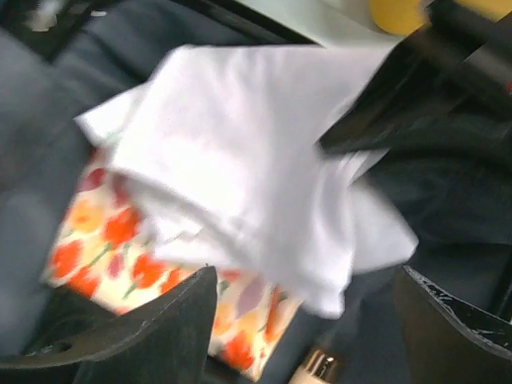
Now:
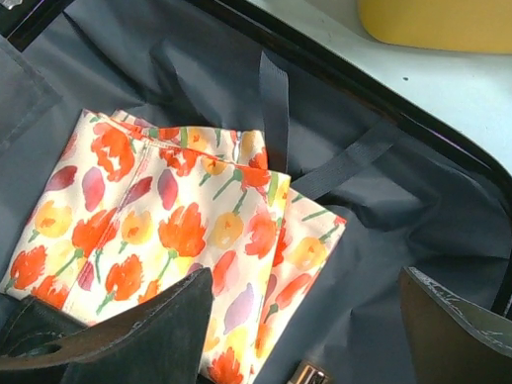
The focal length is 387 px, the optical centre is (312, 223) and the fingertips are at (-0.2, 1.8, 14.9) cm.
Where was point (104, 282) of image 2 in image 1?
[130, 272]
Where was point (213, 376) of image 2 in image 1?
[226, 359]
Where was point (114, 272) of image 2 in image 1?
[139, 263]
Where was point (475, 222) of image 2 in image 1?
[479, 210]
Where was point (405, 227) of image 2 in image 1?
[414, 215]
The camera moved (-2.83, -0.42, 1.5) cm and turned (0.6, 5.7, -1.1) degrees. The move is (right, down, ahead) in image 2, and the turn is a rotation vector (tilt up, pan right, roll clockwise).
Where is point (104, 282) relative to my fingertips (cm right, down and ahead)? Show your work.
Match in image 1: (130, 272)
Lens distortion: small
With the camera's turn undone = (130, 272) rotated by (-0.6, -5.7, 1.1) degrees = (79, 275)
Disparity in x = 79 − 104 = -25 px
Pixels from centre = 79 − 312 = -233 px
Depth = (focal length × move right − pixels from centre × move ahead) ÷ disparity = (387 × (-2.83) − (-233) × 1.5) ÷ (-25) = (-1095.21 − (-349.5)) ÷ (-25) = -745.71 ÷ (-25) = 29.8 cm
Right of the camera ≈ -16.3 cm
Down from the camera ≈ 4.6 cm
Offset = (right, down, depth) − fingertips = (-16.3, 4.6, 29.8) − (-0.2, 1.8, 14.9) = (-16.1, 2.8, 14.9) cm
If I closed now, would that point be between the fingertips? no
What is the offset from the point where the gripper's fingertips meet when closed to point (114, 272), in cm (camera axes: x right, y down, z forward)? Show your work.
Match in image 1: (139, 263)
Lens distortion: small
With the camera's turn undone = (139, 263) rotated by (-0.6, -5.7, 1.1) degrees = (89, 265)
Disparity in x = 89 − 114 = -25 px
Pixels from centre = 89 − 312 = -223 px
Depth = (focal length × move right − pixels from centre × move ahead) ÷ disparity = (387 × (-2.83) − (-223) × 1.5) ÷ (-25) = (-1095.21 − (-334.5)) ÷ (-25) = -760.71 ÷ (-25) = 30.4 cm
Right of the camera ≈ -15.8 cm
Down from the camera ≈ 3.9 cm
Offset = (right, down, depth) − fingertips = (-15.8, 3.9, 30.4) − (-0.2, 1.8, 14.9) = (-15.6, 2.1, 15.5) cm
If I closed now, would that point be between the fingertips? no
